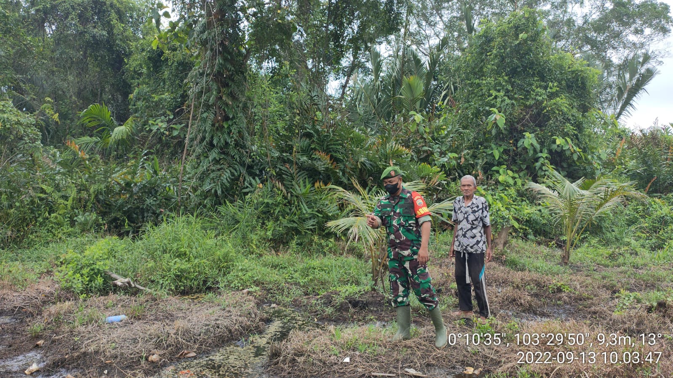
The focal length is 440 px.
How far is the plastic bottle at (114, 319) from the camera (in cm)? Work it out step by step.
Opposite edges: (104, 320), (126, 317)
Actual span ~ 22.8 cm
Apparent span = sqrt((126 - 104)**2 + (320 - 317)**2) = 22 px
Distance from the camera = focal length * actual span / apparent span = 440 * 22.8 / 22 = 456.0 cm
